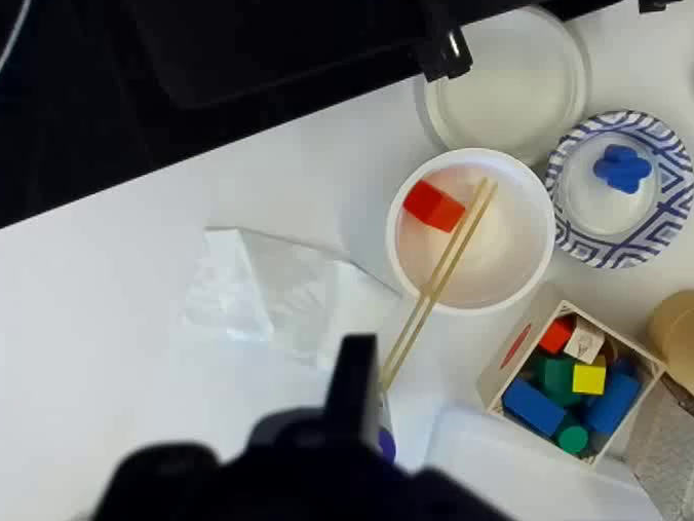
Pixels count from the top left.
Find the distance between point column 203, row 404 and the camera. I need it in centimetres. 76.7cm
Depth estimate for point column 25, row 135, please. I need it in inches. 60.0in
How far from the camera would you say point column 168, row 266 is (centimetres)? 73.3cm
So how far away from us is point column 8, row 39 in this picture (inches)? 58.6in
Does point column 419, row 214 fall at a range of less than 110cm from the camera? Yes
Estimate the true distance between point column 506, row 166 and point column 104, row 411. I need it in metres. 0.454m
